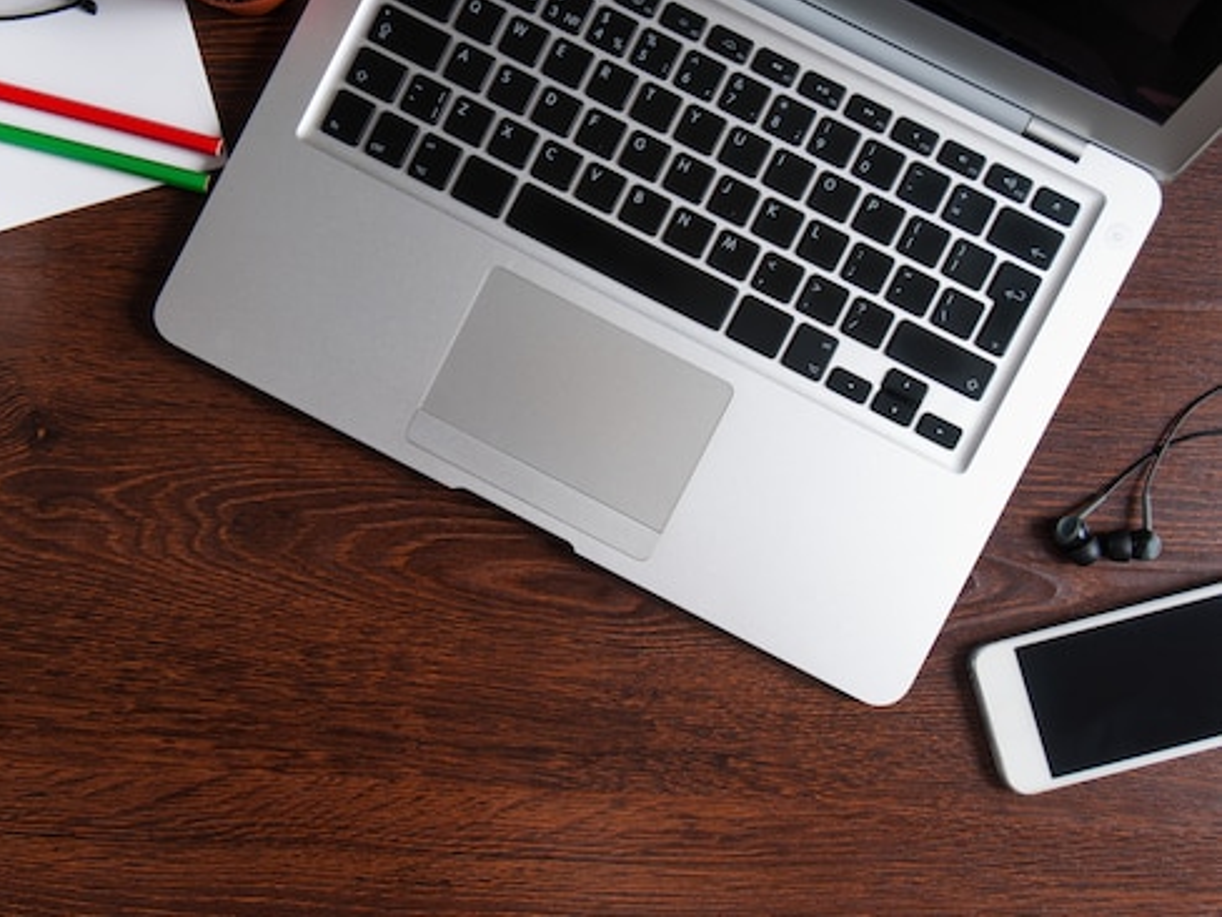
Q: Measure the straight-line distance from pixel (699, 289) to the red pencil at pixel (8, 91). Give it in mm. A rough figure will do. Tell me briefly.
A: Straight-line distance, pixel (699, 289) to the red pencil at pixel (8, 91): 278 millimeters.
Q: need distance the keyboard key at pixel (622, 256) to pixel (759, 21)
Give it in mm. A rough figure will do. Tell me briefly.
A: Pixel (759, 21) lies at a distance from the keyboard key at pixel (622, 256) of about 104 millimeters.
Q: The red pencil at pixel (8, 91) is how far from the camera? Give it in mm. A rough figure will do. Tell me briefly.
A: The red pencil at pixel (8, 91) sits 794 millimeters from the camera.
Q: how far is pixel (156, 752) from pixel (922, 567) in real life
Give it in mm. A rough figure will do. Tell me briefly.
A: The direct distance between pixel (922, 567) and pixel (156, 752) works out to 304 millimeters.
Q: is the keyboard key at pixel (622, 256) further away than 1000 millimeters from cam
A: Nope
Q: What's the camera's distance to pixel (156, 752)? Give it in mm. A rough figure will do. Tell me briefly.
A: Pixel (156, 752) is at a depth of 797 millimeters.
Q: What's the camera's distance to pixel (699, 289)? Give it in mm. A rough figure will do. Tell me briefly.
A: From the viewpoint of this photo, pixel (699, 289) is 777 millimeters away.
